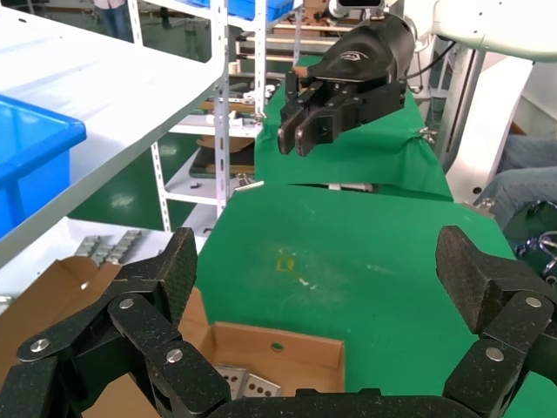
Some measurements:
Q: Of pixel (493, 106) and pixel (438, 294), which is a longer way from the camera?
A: Between pixel (493, 106) and pixel (438, 294), the object deeper in the scene is pixel (493, 106).
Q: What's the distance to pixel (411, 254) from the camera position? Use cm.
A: Pixel (411, 254) is at a depth of 74.0 cm.
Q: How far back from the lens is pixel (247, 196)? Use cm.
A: From the viewpoint of this photo, pixel (247, 196) is 92.6 cm away.
